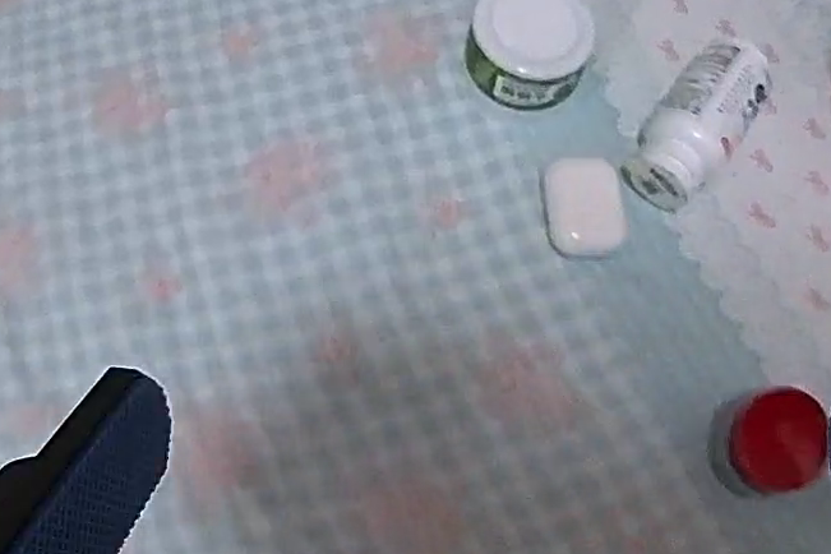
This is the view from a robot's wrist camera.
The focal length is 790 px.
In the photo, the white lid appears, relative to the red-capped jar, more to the left.
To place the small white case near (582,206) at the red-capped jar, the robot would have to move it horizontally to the right in the image.
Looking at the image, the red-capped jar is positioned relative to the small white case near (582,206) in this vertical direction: down.
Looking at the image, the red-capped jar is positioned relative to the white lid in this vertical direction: down.
